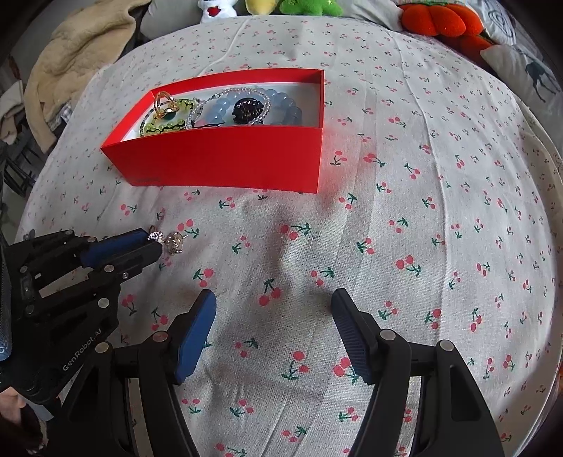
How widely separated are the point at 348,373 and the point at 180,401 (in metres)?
0.100

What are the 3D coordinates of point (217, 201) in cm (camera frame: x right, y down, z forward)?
(-4.3, -2.6, 15.6)

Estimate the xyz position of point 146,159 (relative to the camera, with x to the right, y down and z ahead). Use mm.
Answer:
(-101, -61, 139)

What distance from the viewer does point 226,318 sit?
0.397ft

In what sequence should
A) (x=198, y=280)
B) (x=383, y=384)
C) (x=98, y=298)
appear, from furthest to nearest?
(x=198, y=280) > (x=98, y=298) > (x=383, y=384)

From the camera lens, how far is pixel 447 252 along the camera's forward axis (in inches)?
4.66

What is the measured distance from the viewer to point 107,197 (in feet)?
0.565

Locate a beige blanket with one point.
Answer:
(73, 59)

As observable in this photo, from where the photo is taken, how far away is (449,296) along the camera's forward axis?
108mm

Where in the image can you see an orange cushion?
[439,21]

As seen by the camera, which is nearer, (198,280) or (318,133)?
(318,133)

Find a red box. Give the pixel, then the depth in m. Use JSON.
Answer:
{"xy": [225, 162], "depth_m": 0.136}

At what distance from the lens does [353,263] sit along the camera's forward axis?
126 mm

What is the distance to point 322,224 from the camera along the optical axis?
138 mm

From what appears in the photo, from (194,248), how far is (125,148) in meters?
0.100

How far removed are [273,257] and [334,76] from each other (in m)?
0.231

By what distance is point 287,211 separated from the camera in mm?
146

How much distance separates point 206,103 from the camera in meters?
0.148

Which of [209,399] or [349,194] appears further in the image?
[349,194]

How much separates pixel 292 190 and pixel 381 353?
119mm
